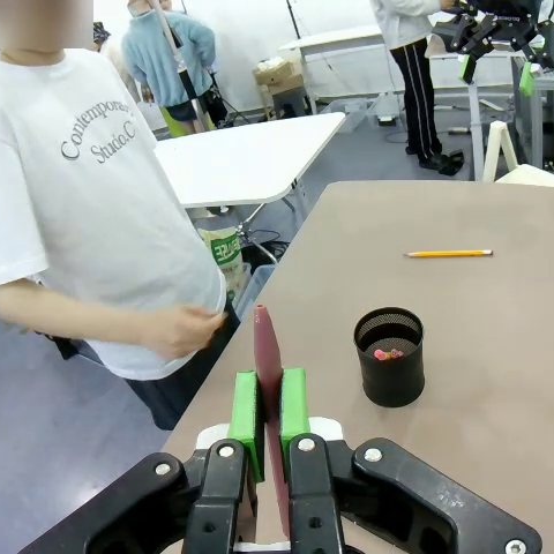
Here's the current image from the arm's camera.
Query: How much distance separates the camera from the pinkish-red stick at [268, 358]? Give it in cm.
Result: The camera is 14.3 centimeters from the pinkish-red stick at [268, 358].
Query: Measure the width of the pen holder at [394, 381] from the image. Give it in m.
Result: Looks like 0.073 meters.
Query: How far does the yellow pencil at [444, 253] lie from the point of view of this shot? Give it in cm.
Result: 68.6 centimeters, roughly.
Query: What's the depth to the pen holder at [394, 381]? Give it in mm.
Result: The camera is 472 millimeters from the pen holder at [394, 381].
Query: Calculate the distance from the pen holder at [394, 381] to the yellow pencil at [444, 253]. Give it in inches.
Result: roughly 12.5 inches
